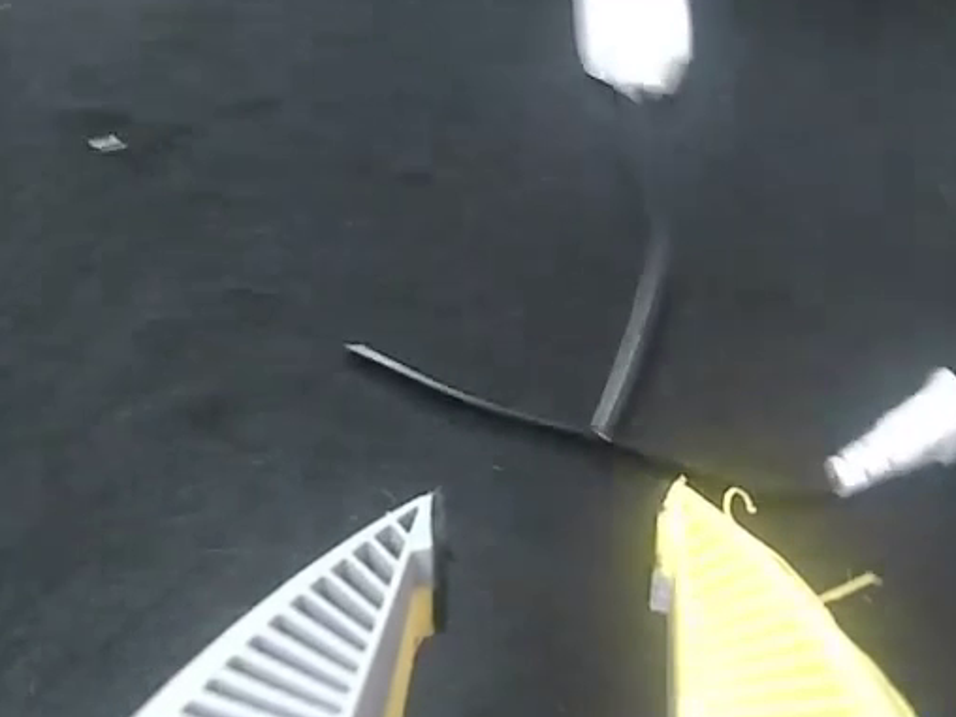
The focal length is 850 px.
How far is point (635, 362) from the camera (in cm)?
23.1
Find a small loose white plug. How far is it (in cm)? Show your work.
Pixel: (911, 430)
Endpoints: (898, 405), (945, 463)
Size in pixels = sqrt((945 - 898)^2 + (463 - 405)^2) = 75 px
Real size ≈ 2.0 cm
Distance = focal length * real size / size in pixels = 850 * 2.0 / 75 = 22.7 cm
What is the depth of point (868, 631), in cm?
20.5
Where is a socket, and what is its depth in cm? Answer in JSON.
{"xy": [629, 14], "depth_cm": 28.0}
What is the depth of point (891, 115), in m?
0.312
